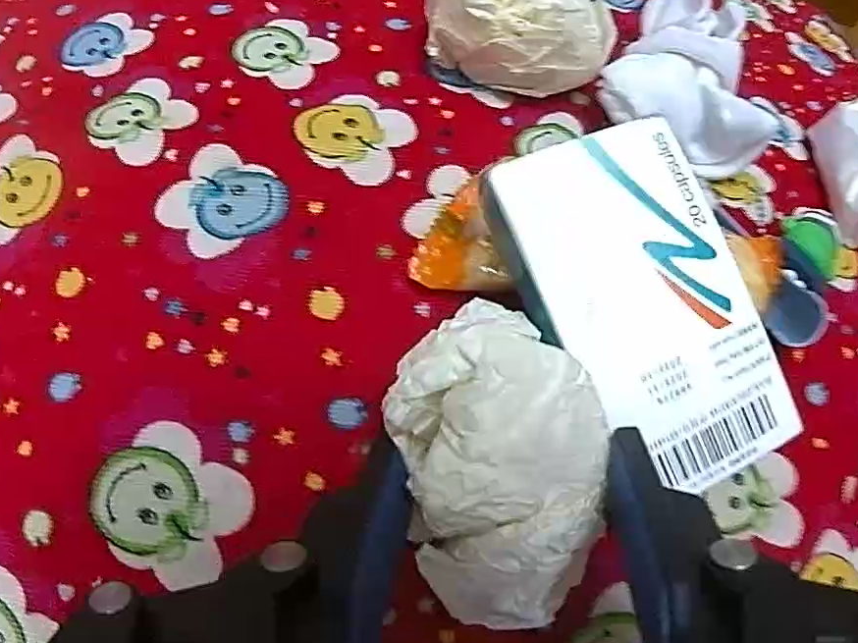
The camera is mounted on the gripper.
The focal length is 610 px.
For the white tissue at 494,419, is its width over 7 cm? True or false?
false

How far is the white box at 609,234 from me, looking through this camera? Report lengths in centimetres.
13.4

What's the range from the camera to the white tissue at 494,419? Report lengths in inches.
4.1

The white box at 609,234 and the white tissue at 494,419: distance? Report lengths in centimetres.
5.3

